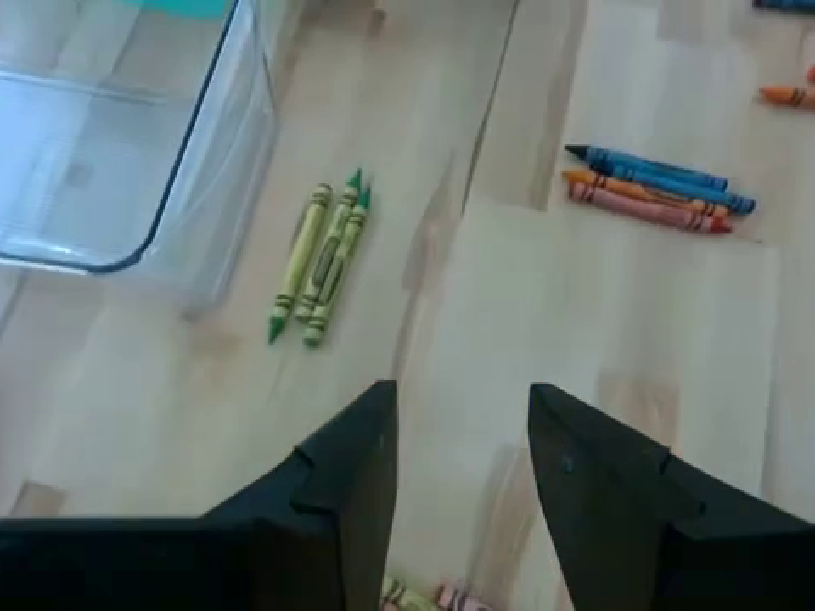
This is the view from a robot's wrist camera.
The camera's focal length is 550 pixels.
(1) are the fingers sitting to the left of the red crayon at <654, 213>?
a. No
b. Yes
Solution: b.
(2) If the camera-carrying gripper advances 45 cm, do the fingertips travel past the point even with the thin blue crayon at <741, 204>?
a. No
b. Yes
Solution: b.
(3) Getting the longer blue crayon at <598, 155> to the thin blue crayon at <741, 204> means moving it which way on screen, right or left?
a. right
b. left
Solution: a.
